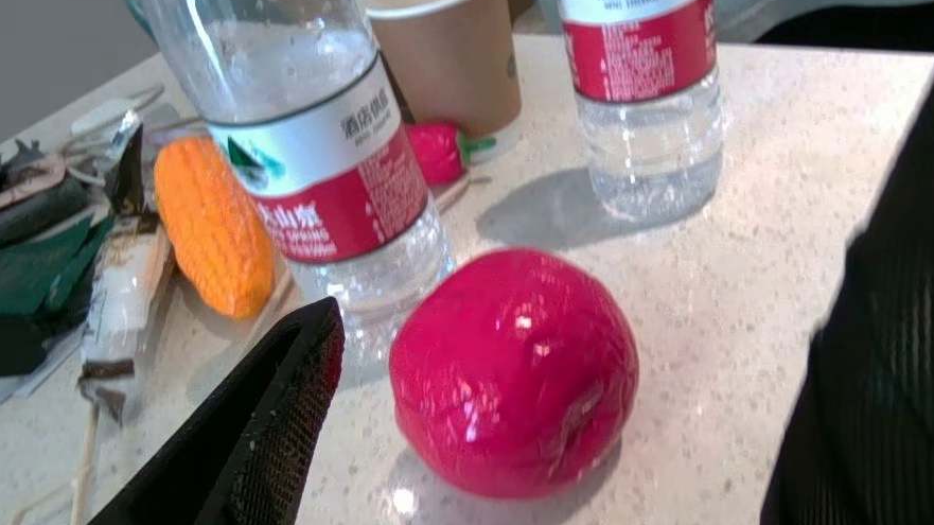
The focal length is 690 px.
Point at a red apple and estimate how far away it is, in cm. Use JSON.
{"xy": [511, 371], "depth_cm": 19.5}
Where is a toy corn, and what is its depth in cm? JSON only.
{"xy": [214, 226], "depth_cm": 33.4}
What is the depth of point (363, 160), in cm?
23.0
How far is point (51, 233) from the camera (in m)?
0.449
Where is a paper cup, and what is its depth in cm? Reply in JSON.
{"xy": [445, 51], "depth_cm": 34.7}
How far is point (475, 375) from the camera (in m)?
0.196
